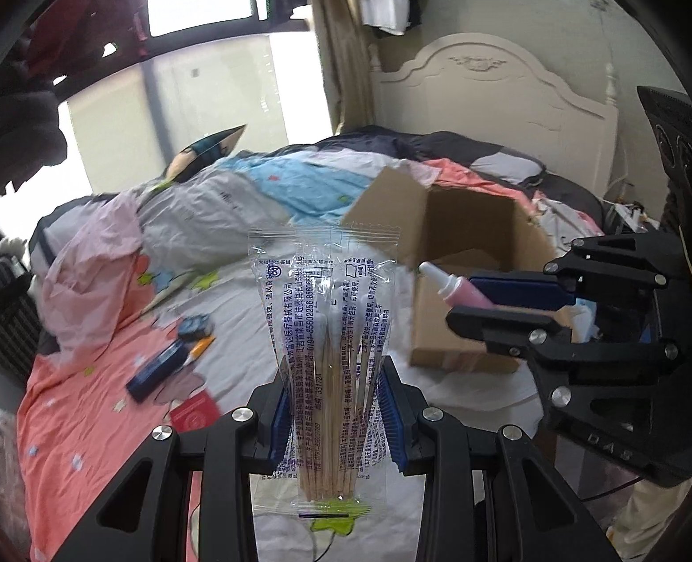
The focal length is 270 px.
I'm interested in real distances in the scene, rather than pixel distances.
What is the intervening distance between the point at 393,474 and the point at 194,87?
161.3cm

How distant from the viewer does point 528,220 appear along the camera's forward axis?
1.113ft

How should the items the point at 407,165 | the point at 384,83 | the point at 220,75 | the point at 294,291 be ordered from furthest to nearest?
the point at 384,83 → the point at 220,75 → the point at 407,165 → the point at 294,291

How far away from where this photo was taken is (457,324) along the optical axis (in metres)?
0.12

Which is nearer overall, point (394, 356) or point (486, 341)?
point (486, 341)

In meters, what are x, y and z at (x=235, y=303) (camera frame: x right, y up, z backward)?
(-0.206, -0.041, -0.480)

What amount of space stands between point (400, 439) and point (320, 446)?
1.60 inches

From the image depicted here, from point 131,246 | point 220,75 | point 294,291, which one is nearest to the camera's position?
point 294,291

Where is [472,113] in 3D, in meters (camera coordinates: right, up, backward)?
(0.663, 0.879, -1.120)

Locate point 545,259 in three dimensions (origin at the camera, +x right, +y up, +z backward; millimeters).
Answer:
(252, 30, -276)

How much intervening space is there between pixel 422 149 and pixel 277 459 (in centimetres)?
127.3

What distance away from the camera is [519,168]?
34.03 inches

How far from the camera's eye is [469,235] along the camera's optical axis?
0.46m

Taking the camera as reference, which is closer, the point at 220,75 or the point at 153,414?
the point at 153,414

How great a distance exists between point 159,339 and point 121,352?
0.10 metres

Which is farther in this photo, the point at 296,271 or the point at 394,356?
the point at 394,356

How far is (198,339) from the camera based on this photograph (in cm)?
41.0

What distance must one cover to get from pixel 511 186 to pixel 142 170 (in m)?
1.61

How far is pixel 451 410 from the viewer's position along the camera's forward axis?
0.29m

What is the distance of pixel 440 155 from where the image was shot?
1.04 metres

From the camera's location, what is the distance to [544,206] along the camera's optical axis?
1.927ft

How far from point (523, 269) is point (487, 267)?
117mm

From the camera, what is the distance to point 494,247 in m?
0.46
